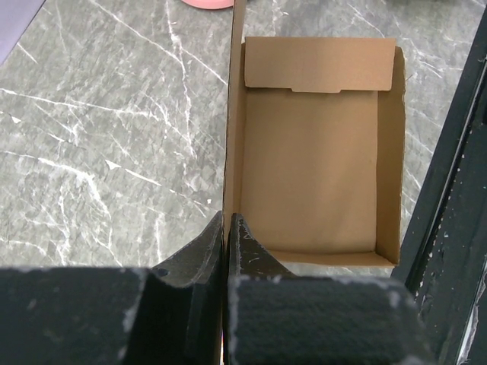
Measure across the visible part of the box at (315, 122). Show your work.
Physical size: about 27.1 cm
Endpoints: (310, 262), (319, 38)
Size in pixels = sqrt((319 - 310)^2 + (262 - 38)^2) = 224 px
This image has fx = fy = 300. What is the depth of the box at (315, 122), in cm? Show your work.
Distance = focal length * physical size / size in pixels = 300 * 27.1 / 224 = 36.3 cm
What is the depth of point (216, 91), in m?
0.46
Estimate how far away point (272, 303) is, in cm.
3.2
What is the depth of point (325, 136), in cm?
39.0
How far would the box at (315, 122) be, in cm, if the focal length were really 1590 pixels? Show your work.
Distance = focal length * physical size / size in pixels = 1590 * 27.1 / 224 = 192.4 cm
